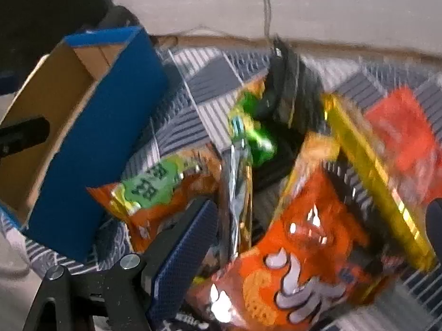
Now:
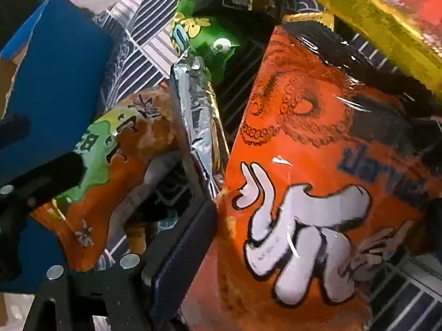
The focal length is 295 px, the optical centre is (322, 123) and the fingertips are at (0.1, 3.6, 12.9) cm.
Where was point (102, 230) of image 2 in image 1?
[154, 231]
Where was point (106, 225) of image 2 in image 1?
[157, 229]
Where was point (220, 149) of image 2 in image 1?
[249, 212]
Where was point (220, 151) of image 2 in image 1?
[249, 213]
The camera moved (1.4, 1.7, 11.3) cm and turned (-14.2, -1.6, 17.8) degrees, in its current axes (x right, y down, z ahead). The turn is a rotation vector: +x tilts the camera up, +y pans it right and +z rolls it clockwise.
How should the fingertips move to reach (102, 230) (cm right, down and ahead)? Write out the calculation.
In image 1: (154, 231)
Lens distortion: too large to triangulate
Depth ≈ 12.5 cm
Right of the camera ≈ -12.6 cm
Down from the camera ≈ 6.1 cm
From the fingertips = (right, down, depth) - fingertips = (-12.6, 6.1, 12.5) - (0.1, 3.6, 12.9) = (-12.7, 2.5, -0.4) cm
Is that point where the fingertips would close? no
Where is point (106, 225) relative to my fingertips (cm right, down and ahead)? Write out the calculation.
In image 1: (157, 229)
Lens distortion: too large to triangulate
Depth ≈ 12.9 cm
Right of the camera ≈ -12.5 cm
Down from the camera ≈ 5.9 cm
From the fingertips = (right, down, depth) - fingertips = (-12.5, 5.9, 12.9) - (0.1, 3.6, 12.9) = (-12.6, 2.3, 0.0) cm
Is that point where the fingertips would close? no
